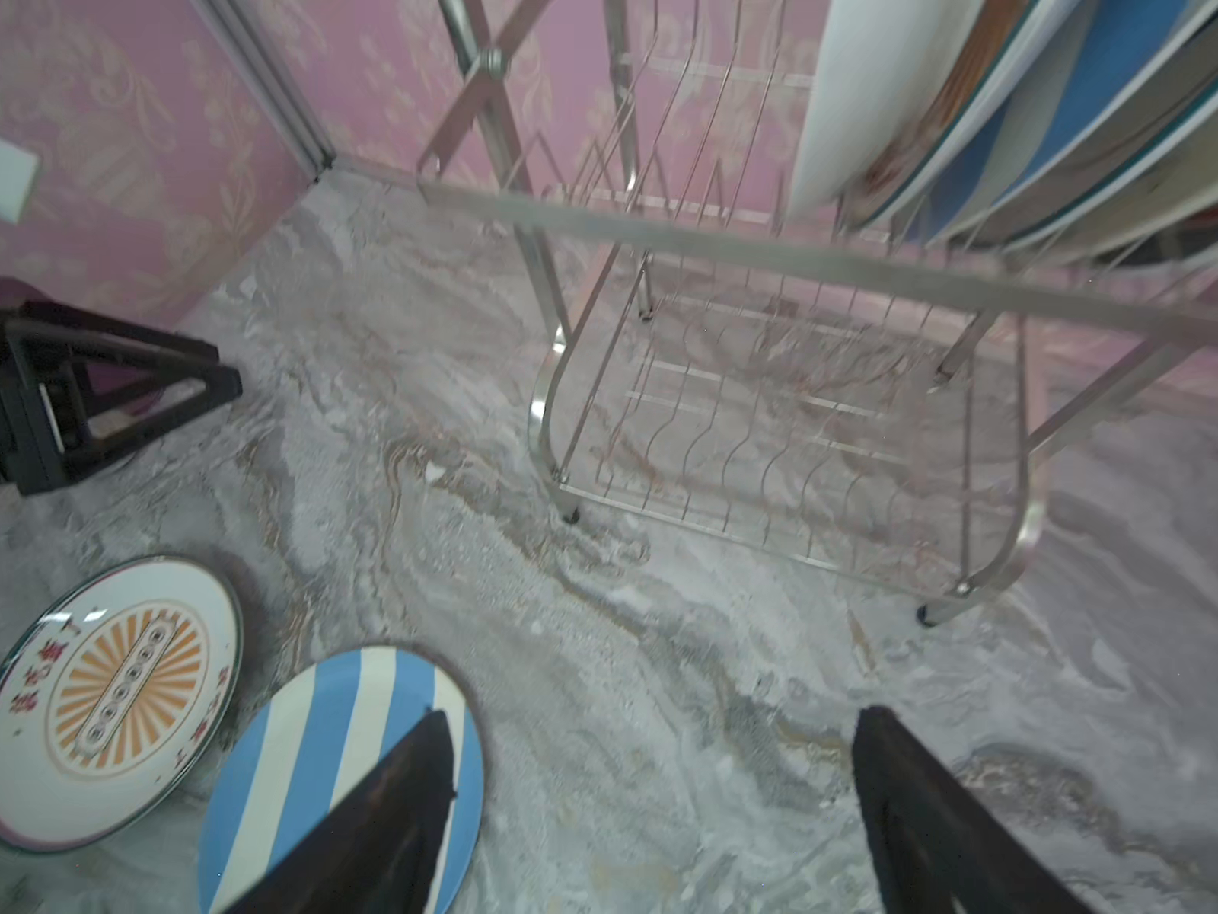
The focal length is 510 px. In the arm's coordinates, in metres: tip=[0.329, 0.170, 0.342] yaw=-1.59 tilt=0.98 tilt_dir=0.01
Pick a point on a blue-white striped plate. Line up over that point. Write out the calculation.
Blue-white striped plate: at (339, 715)
Where the gripper would land: (669, 748)
Error right in the image ≈ -0.257 m
Error up in the image ≈ 0.023 m
Image right, in the arm's axes = (cos(yaw), sin(yaw)) = (cos(-1.59), sin(-1.59)) = (-0.019, -1.000)
Image up, in the arm's axes = (-sin(yaw), cos(yaw)) = (1.000, -0.019)
Move = error right * image right + error up * image up = -0.257 * (-0.019, -1.000) + 0.023 * (1.000, -0.019) = (0.028, 0.257) m
Target = tip + move = (0.329, 0.170) + (0.028, 0.257) = (0.357, 0.427) m
Length of the move = sqrt(0.028^2 + 0.257^2) = 0.259 m
Lined up before the move (within 0.02 m)? 0.259 >= 0.02, so no
